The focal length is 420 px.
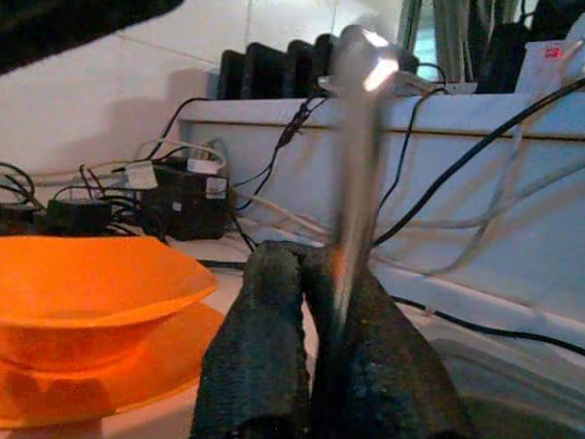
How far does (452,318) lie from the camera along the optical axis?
0.421 meters

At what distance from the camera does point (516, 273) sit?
0.394 meters

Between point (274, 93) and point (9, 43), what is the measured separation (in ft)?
2.327

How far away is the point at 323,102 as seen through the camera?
541 mm

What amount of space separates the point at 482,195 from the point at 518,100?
90 mm

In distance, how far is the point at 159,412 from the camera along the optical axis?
9.29 inches

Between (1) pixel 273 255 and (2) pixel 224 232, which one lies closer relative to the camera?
(1) pixel 273 255

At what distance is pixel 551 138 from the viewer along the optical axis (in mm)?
368

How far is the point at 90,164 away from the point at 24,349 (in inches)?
21.60

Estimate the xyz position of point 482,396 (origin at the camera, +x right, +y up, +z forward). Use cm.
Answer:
(13.8, -12.8, 30.6)

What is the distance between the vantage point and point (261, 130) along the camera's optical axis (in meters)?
0.666

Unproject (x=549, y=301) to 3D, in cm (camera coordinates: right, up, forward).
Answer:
(22.9, -7.3, 37.8)

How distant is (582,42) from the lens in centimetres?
35.7

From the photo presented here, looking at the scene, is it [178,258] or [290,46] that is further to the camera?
[290,46]

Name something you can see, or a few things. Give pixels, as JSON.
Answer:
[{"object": "spoon", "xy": [357, 173]}]

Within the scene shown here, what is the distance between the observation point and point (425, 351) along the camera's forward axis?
62 millimetres

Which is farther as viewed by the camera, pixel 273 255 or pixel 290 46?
pixel 290 46

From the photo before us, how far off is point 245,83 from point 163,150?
0.642ft
